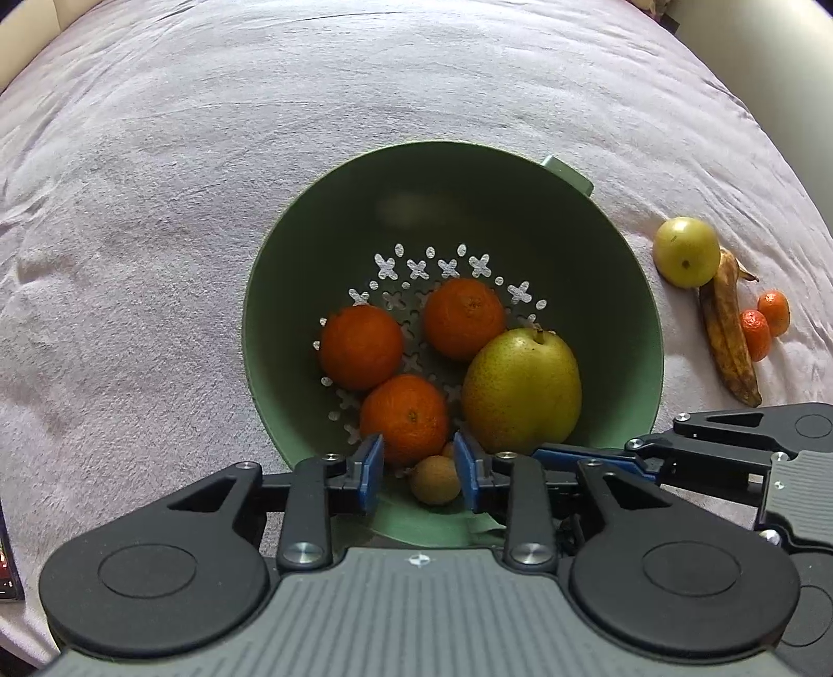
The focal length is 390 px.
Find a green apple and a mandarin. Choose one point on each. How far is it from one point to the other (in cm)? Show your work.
Green apple: pixel (686, 248), depth ≈ 24.7 cm
Mandarin: pixel (360, 351), depth ≈ 19.1 cm
Gap in the image plane ≈ 25.4 cm
Depth gap = 24.7 − 19.1 = 5.6 cm
Distance = √(gap in the image plane² + depth gap²) = √(25.4² + 5.6²) = 26.0 cm
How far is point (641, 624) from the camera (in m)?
0.04
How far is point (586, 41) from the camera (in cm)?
48.3
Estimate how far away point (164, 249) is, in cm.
23.5
